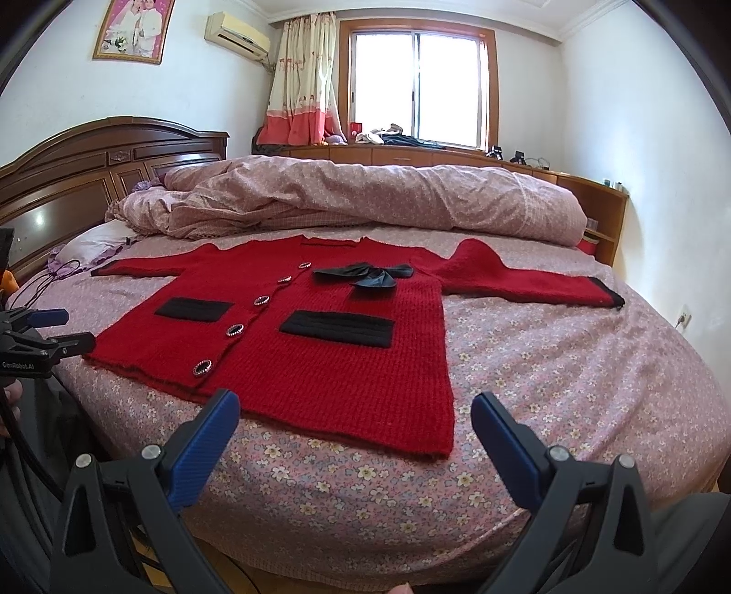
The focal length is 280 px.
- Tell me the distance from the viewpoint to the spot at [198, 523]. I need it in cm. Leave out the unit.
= 16.3
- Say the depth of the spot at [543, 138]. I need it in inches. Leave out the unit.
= 74.2
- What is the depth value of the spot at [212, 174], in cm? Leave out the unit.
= 96.9
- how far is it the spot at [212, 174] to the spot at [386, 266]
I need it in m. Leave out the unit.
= 0.970
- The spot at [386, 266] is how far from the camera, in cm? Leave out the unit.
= 45.9
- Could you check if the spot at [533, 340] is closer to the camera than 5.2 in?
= No.
